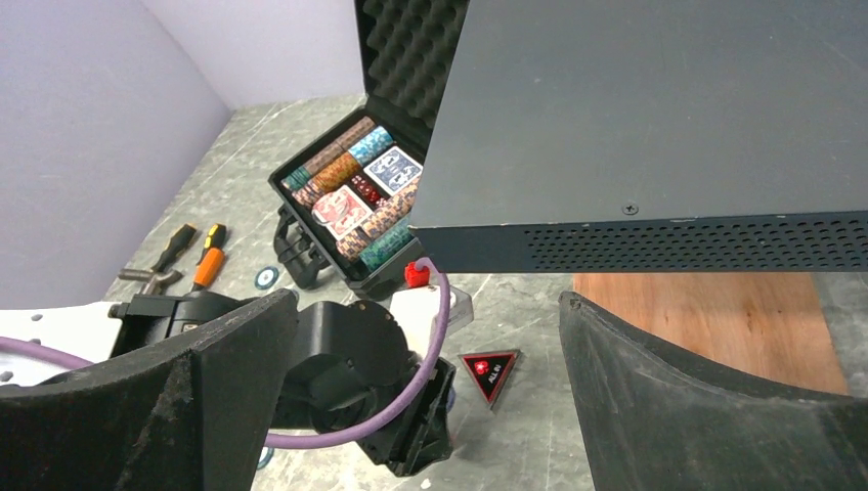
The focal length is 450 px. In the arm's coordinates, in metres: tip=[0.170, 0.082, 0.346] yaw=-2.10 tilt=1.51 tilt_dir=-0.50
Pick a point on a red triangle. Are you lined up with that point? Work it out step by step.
Red triangle: at (489, 365)
Spot straight below the gripper: (556, 469)
Offset right in the picture ≈ -0.056 m
Offset up in the picture ≈ 0.104 m
Picture right, in the arm's axes = (cos(yaw), sin(yaw)) = (cos(-2.10), sin(-2.10)) = (-0.505, -0.863)
Picture up, in the arm's axes = (-sin(yaw), cos(yaw)) = (0.863, -0.505)
Move = offset right × picture right + offset up × picture up = -0.056 × (-0.505, -0.863) + 0.104 × (0.863, -0.505) = (0.118, -0.004) m
Target = tip + move = (0.170, 0.082) + (0.118, -0.004) = (0.288, 0.078) m
Distance to move = √(0.118² + (-0.004)²) = 0.118 m
Lined up (within 0.02 m)? 0.118 ≥ 0.02, so no
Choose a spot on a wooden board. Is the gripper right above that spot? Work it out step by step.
Wooden board: at (742, 317)
Spot straight below the gripper: (556, 469)
Offset right in the picture ≈ 0.195 m
Offset up in the picture ≈ 0.121 m
Picture right, in the arm's axes = (cos(yaw), sin(yaw)) = (cos(-2.10), sin(-2.10)) = (-0.505, -0.863)
Picture up, in the arm's axes = (-sin(yaw), cos(yaw)) = (0.863, -0.505)
Move = offset right × picture right + offset up × picture up = 0.195 × (-0.505, -0.863) + 0.121 × (0.863, -0.505) = (0.006, -0.229) m
Target = tip + move = (0.170, 0.082) + (0.006, -0.229) = (0.176, -0.147) m
Distance to move = √(0.006² + (-0.229)²) = 0.229 m
Lined up (within 0.02 m)? 0.229 ≥ 0.02, so no
